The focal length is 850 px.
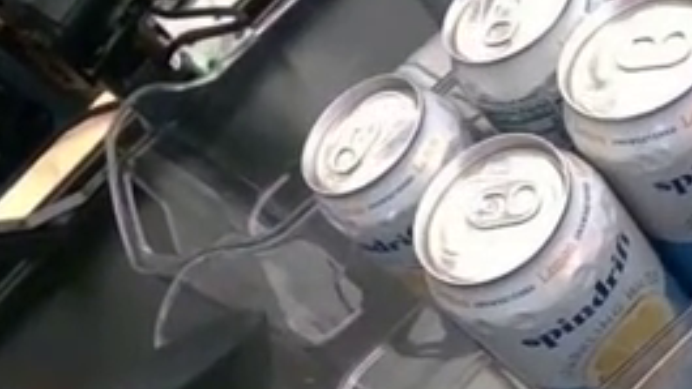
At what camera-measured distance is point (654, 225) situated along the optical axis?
0.876 ft

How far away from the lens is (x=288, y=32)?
0.673 m

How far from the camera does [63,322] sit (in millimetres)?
641

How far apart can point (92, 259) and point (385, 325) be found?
31.1 cm

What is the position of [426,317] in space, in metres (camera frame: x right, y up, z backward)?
(0.042, -0.062, -0.421)

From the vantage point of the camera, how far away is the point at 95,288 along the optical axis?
64.1cm

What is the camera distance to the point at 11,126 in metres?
2.932

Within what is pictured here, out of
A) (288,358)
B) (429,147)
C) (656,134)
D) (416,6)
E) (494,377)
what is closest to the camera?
(656,134)

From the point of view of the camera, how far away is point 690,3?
0.252 meters

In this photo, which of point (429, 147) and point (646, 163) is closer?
point (646, 163)

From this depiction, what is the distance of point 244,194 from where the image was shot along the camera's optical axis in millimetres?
589

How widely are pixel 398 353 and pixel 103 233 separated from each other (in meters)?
0.337

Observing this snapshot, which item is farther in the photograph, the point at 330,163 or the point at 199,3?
the point at 199,3

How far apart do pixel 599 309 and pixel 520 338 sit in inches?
0.99

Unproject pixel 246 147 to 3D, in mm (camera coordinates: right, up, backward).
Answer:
(-69, 34, -623)

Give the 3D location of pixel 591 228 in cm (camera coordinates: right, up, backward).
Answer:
(7.3, -1.0, -24.3)

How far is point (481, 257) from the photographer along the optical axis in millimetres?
248

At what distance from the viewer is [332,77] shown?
60.4cm

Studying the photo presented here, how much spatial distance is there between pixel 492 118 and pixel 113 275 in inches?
15.91

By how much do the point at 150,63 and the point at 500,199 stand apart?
18.06 inches

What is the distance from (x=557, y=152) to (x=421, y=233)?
0.050m

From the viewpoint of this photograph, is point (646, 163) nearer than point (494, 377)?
Yes

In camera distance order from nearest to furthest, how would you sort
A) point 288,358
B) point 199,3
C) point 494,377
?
point 494,377, point 288,358, point 199,3
